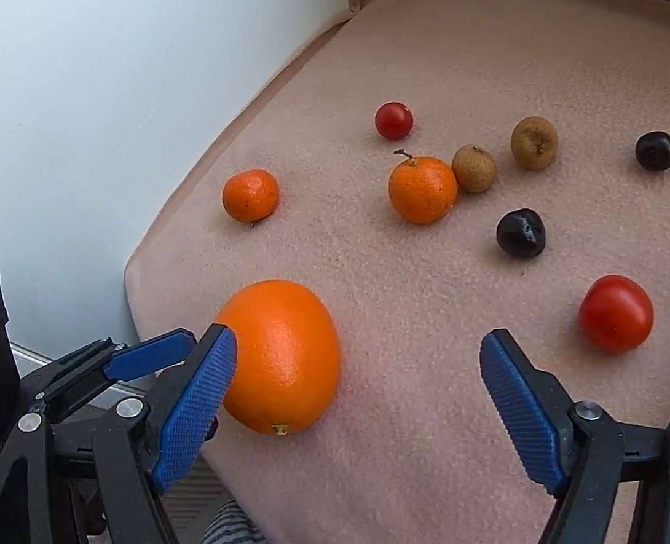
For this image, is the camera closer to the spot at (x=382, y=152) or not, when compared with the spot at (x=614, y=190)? no
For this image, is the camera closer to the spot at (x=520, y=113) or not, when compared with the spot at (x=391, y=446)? no
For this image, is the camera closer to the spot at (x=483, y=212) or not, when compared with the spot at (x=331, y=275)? yes
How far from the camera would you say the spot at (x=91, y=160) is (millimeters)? It's about 277 mm away.
